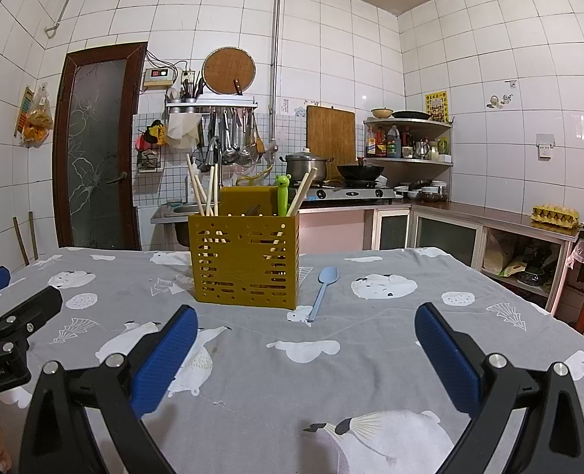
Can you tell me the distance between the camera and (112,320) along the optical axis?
0.293m

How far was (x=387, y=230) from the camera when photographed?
159.3cm

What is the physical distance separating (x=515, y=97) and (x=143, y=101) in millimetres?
2532

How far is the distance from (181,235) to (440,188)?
1798 millimetres

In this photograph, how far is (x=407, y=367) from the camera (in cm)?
22.5

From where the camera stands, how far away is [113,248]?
150.5 centimetres

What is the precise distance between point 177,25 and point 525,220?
2.547 metres

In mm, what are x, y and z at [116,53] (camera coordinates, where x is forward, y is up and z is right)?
(1164, 1215, -1209)

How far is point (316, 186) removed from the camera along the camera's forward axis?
1.501 meters

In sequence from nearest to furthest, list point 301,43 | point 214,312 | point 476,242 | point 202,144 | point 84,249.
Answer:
1. point 214,312
2. point 84,249
3. point 476,242
4. point 202,144
5. point 301,43

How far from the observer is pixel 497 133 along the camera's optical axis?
1378 millimetres

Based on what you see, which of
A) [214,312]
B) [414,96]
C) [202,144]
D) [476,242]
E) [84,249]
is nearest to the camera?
[214,312]

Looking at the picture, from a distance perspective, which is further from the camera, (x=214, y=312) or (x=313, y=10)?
(x=313, y=10)

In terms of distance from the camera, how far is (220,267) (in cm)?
36.2

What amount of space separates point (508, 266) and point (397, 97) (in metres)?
1.822

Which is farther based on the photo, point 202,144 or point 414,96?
point 414,96

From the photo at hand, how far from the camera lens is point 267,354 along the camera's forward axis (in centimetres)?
26.2

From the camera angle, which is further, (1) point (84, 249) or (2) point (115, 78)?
(2) point (115, 78)

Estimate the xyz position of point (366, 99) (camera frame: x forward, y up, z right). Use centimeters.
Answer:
(198.6, 117.7, 62.4)

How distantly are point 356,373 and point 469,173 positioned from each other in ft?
6.746

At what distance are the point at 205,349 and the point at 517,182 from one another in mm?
2012

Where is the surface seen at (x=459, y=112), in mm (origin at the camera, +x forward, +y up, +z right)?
(1642, 993, 1339)

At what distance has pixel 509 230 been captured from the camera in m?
0.997
